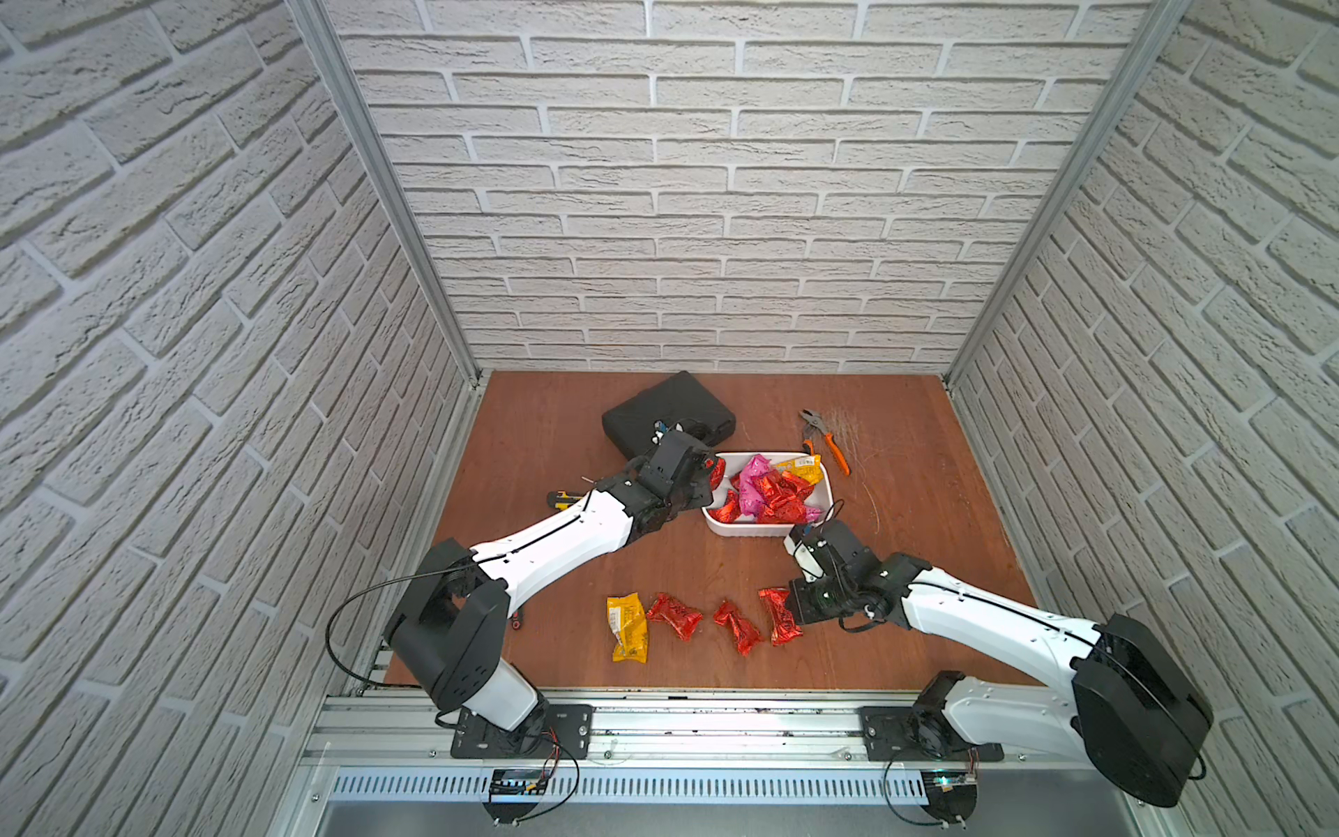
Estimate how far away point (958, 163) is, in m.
0.885
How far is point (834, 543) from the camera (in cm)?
67.2
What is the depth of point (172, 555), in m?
0.537
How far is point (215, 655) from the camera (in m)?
0.590
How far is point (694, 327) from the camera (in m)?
1.168
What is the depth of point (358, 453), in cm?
83.9
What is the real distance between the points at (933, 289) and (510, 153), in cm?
88.2
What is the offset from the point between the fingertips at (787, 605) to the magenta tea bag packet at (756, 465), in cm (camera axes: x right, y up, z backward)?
-3.4, 22.5, -13.1
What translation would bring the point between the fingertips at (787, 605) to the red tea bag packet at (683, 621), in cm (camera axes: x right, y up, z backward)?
-17.3, -1.7, 2.3
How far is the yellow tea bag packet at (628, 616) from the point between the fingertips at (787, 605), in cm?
26.6
